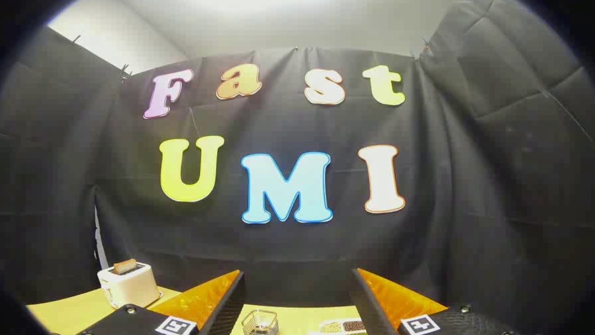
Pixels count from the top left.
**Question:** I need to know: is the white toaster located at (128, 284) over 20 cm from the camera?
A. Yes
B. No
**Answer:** A

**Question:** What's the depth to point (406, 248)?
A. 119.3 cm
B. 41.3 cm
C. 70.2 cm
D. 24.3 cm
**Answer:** C

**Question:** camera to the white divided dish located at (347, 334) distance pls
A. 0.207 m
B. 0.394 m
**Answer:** B

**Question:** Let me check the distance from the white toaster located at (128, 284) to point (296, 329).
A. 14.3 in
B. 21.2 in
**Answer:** B

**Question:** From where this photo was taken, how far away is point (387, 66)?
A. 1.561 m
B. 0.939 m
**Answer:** B

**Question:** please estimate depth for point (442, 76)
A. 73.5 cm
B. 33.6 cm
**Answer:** A

